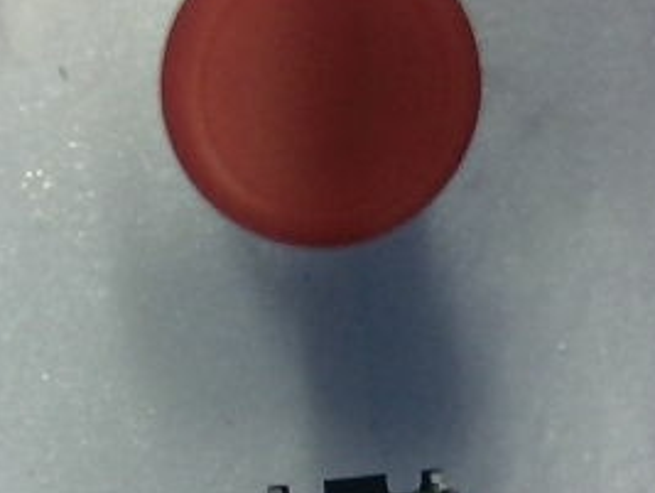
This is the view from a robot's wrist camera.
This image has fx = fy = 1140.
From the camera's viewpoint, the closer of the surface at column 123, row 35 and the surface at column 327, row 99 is the surface at column 327, row 99.
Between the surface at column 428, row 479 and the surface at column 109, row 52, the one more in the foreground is the surface at column 428, row 479.
